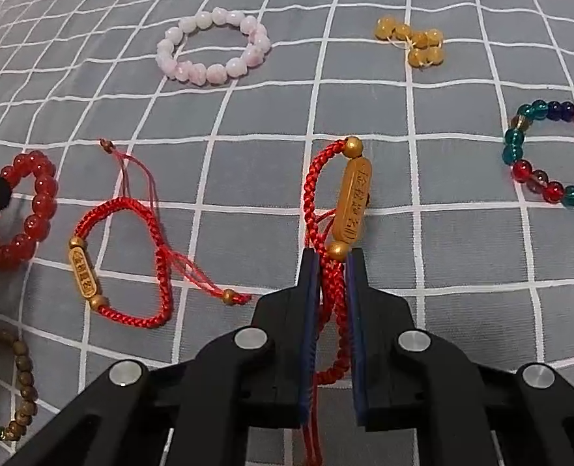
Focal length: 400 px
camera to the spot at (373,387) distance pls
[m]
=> 0.069 metres
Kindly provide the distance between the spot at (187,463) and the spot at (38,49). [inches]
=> 14.2 inches
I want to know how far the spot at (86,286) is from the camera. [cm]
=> 17.2 centimetres
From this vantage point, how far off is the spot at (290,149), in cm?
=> 18.8 centimetres
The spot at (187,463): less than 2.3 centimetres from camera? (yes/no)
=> no
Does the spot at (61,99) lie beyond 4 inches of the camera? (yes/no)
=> yes
